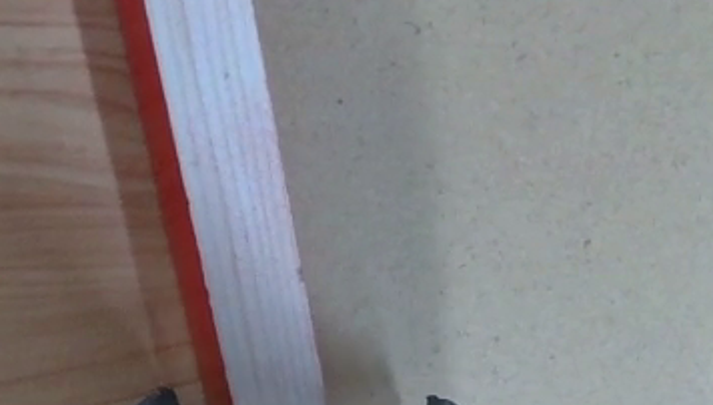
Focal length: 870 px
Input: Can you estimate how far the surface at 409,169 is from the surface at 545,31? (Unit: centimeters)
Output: 3.6 centimeters
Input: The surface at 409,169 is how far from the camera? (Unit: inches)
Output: 6.1 inches
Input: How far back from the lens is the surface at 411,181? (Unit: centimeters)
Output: 15.6 centimeters
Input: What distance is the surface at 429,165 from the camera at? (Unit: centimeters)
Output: 15.8 centimeters
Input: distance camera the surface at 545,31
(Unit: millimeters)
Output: 165 millimeters
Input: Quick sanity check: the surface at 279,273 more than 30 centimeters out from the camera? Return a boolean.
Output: false
